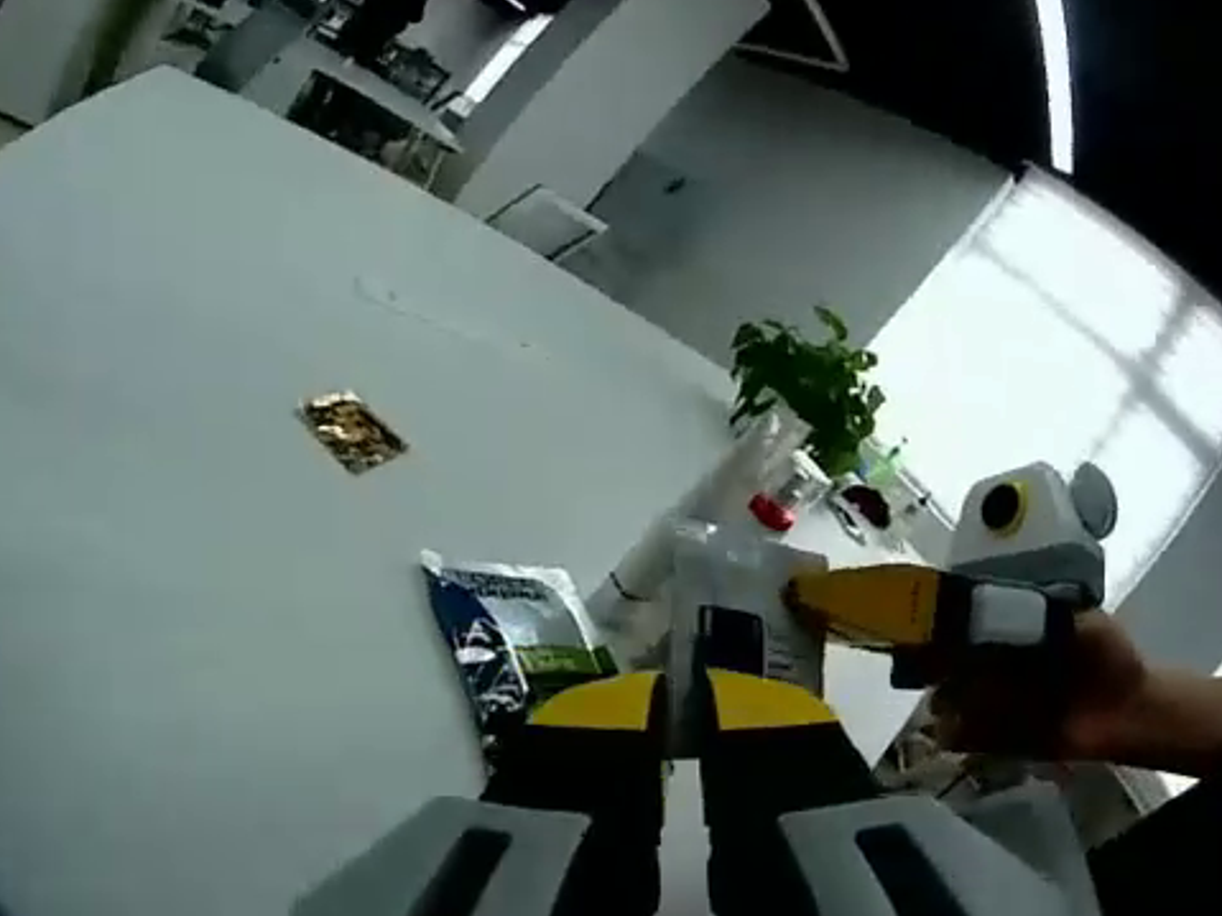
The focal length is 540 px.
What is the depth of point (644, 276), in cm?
341.0
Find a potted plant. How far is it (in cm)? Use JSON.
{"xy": [794, 371], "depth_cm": 108.5}
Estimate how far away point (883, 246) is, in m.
2.679
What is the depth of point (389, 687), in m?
0.200
